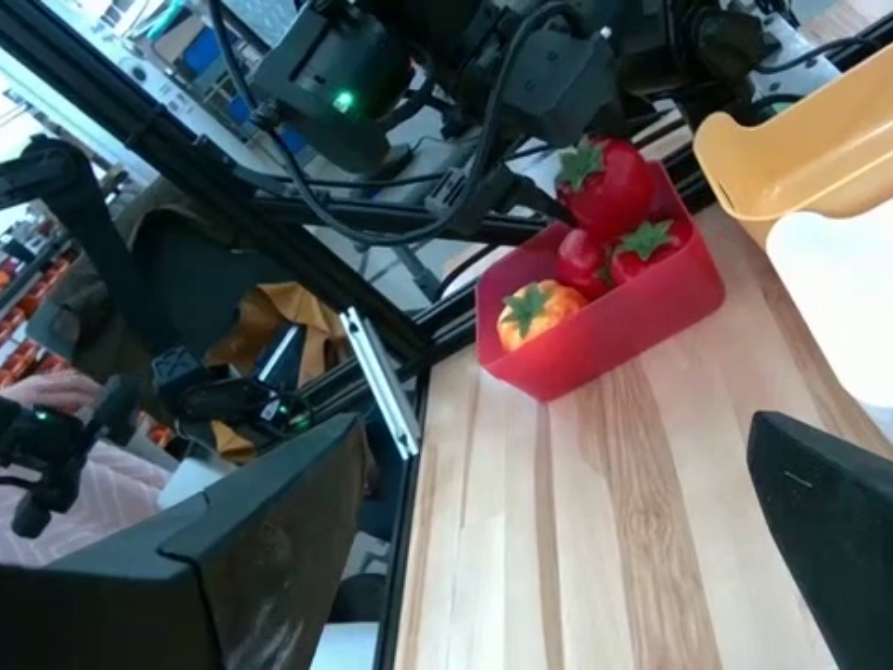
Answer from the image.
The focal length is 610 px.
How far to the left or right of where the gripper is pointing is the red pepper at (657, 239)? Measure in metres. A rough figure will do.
right 0.10 m
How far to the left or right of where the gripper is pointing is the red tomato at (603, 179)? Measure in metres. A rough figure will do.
right 0.06 m
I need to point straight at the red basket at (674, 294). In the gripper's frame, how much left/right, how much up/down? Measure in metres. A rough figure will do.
right 0.11 m, then down 0.06 m
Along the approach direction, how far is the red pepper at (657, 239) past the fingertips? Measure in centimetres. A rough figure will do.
roughly 32 cm
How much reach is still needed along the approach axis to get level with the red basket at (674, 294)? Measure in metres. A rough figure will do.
roughly 0.31 m
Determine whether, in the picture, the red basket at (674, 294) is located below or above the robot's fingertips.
above
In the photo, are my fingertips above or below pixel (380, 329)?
below
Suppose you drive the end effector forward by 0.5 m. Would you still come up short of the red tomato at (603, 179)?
no
